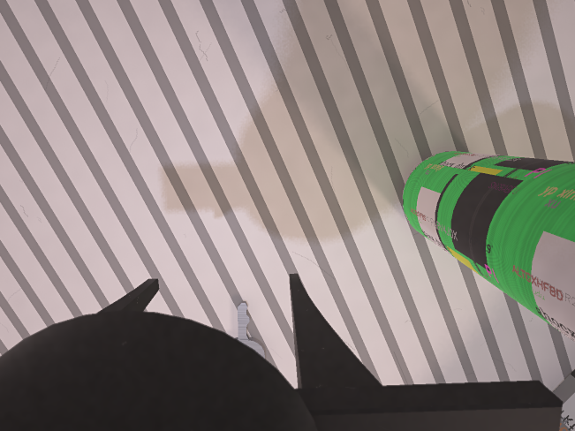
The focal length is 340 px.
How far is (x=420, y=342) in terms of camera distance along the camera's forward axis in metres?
0.232

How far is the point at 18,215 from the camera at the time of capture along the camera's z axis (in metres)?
0.207

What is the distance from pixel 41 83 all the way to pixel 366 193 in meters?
0.198

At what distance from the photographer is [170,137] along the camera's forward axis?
0.198 meters

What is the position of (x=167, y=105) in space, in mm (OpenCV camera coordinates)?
(-69, -63, 194)

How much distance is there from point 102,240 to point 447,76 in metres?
0.227

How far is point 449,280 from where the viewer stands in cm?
22.2

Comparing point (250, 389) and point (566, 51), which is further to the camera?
point (566, 51)

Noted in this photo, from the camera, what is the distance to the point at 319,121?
19.8 cm

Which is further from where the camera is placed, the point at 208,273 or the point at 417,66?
the point at 208,273

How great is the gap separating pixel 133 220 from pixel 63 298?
0.074m

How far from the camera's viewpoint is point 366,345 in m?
0.232

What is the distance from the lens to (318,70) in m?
0.191

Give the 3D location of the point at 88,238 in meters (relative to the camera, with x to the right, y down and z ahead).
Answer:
(-0.125, 0.014, 0.211)

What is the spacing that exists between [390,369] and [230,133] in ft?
0.621

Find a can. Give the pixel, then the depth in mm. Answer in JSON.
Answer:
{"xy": [516, 229], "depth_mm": 108}

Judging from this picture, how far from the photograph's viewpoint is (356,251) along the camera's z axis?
21.6 centimetres
